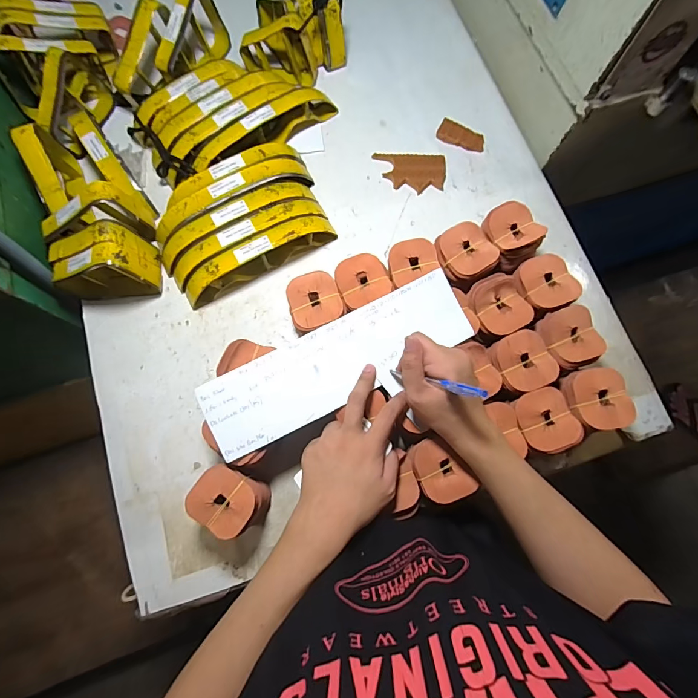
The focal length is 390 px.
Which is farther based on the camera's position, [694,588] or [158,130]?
[694,588]

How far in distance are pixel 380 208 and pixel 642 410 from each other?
1.538 feet

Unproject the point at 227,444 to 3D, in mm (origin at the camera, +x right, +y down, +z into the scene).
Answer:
(-135, 106, 429)

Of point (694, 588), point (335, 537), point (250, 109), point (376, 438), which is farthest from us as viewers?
point (694, 588)

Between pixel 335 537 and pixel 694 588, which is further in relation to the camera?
pixel 694 588

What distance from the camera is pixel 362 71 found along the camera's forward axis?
26.12 inches

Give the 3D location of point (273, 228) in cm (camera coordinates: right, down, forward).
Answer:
(-10.3, -16.4, 52.8)

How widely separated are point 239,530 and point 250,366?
17.8cm

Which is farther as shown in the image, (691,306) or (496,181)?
(691,306)

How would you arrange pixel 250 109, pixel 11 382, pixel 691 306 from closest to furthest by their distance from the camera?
pixel 250 109
pixel 11 382
pixel 691 306

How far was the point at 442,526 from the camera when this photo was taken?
0.39 m

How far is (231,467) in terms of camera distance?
43.6cm

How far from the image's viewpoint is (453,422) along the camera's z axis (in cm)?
38.9

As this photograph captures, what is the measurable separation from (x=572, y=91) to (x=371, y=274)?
1.231ft

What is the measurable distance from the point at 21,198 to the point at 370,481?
617 millimetres

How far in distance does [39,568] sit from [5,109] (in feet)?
4.00

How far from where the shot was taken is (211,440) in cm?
43.2

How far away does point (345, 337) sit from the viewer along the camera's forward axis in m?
0.46

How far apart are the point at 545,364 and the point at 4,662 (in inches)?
62.71

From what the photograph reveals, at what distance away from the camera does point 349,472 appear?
385 mm

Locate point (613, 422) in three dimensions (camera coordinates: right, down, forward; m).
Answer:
(0.303, 0.084, 0.444)

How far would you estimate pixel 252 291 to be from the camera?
563 millimetres

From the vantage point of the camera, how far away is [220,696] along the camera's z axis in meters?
0.31
